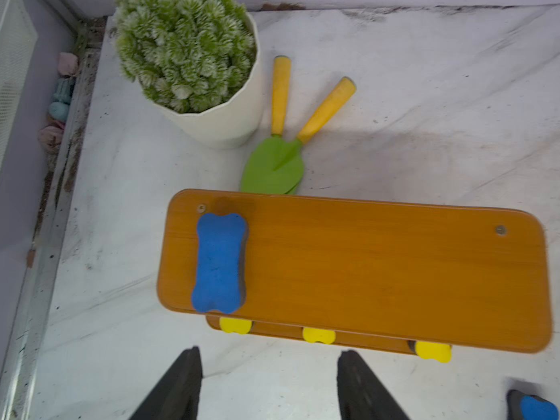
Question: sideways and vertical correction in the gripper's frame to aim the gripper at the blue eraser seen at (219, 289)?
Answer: Left: 3.9 cm and down: 5.0 cm

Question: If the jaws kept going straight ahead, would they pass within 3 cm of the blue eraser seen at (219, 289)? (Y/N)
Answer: N

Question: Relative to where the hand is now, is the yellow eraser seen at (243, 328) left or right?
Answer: Left

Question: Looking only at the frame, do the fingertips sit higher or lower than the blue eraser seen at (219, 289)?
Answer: Lower

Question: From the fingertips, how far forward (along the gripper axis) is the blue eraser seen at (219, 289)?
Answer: Approx. 9.2 cm

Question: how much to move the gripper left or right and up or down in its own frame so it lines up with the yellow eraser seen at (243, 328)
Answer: Left: 3.5 cm and down: 17.3 cm

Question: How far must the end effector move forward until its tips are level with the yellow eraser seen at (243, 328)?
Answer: Approx. 16.7 cm

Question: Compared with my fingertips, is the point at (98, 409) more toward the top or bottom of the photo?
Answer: Bottom

